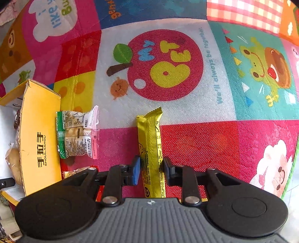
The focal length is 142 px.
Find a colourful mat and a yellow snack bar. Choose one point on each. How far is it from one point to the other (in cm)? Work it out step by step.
Colourful mat: at (186, 112), depth ≈ 17.3 cm
Yellow snack bar: at (150, 142), depth ≈ 13.8 cm
Offset across the image ≈ 5.6 cm
Depth offset = 17.3 - 13.8 = 3.5 cm
Distance = sqrt(offset across the image^2 + depth offset^2) = sqrt(5.6^2 + 3.5^2) = 6.6 cm
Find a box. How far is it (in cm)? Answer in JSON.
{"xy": [40, 142], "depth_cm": 15.6}
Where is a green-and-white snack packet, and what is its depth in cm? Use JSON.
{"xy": [78, 134], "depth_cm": 17.0}
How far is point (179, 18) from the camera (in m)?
0.197
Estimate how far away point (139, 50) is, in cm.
19.7
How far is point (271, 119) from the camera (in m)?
0.157
